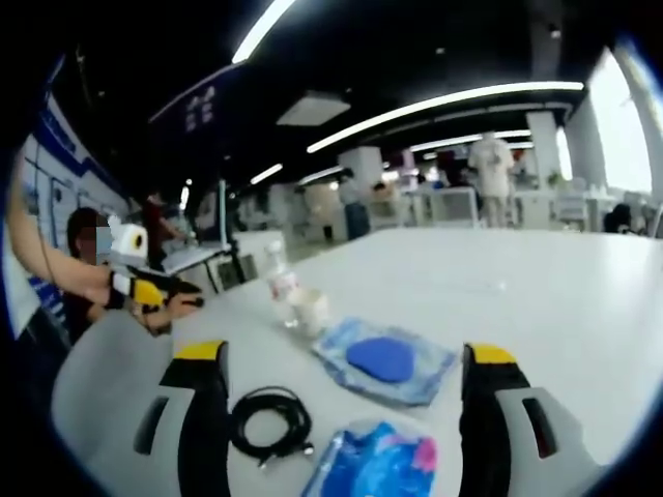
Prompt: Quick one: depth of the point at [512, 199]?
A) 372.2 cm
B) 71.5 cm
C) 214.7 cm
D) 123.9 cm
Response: C) 214.7 cm

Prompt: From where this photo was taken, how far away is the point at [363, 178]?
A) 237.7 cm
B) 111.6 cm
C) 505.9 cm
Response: C) 505.9 cm

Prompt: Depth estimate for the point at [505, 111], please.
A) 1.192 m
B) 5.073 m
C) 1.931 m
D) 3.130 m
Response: D) 3.130 m

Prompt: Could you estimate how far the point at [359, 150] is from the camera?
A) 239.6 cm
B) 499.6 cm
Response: B) 499.6 cm

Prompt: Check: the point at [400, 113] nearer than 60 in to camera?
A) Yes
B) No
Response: B) No

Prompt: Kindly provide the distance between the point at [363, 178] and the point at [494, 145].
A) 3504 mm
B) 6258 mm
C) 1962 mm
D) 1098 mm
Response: A) 3504 mm

